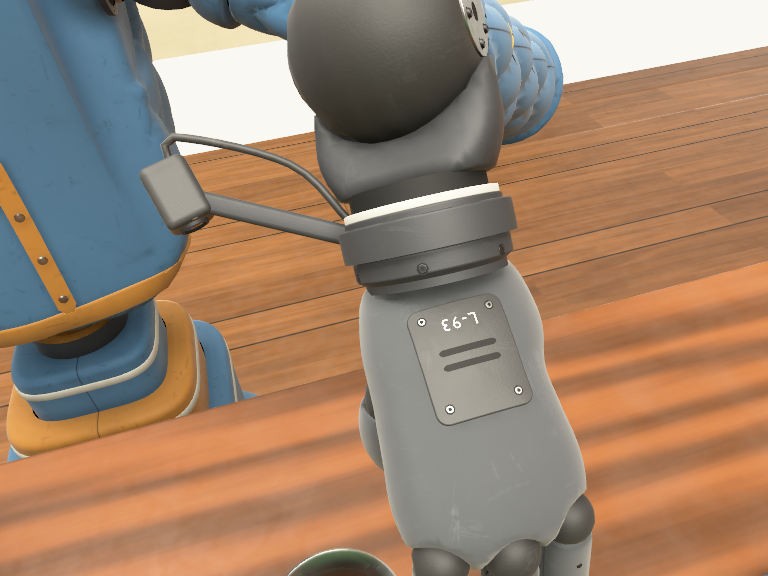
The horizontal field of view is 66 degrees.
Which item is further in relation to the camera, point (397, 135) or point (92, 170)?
point (92, 170)

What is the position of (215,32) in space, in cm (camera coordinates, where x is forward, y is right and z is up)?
(353.7, -101.2, 153.5)

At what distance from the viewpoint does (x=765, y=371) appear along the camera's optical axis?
523 mm

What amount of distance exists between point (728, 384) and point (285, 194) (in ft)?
6.434

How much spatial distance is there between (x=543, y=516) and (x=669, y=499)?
1.029 feet

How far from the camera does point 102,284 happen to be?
0.646 metres

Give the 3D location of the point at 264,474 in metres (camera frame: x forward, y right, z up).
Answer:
(0.476, -0.097, -0.151)

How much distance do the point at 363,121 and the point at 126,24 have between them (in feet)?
1.691

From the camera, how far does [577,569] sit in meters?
0.200

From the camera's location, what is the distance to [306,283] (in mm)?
1883

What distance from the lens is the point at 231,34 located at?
356.9 centimetres

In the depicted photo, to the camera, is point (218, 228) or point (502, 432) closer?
point (502, 432)

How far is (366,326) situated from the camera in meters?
0.212

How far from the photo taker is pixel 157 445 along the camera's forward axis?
50.3cm

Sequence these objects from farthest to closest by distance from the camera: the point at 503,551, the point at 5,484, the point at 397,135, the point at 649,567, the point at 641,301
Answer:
1. the point at 641,301
2. the point at 5,484
3. the point at 649,567
4. the point at 397,135
5. the point at 503,551

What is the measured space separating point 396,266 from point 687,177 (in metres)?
2.351

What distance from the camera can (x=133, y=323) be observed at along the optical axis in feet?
2.753

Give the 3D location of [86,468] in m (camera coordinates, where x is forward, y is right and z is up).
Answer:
(0.490, -0.248, -0.150)

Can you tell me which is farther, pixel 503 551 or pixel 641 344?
pixel 641 344

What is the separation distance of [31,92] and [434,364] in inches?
18.95

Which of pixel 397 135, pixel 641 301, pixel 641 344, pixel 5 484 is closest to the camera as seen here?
pixel 397 135

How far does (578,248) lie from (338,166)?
183.9 centimetres

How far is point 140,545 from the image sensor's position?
0.437 meters
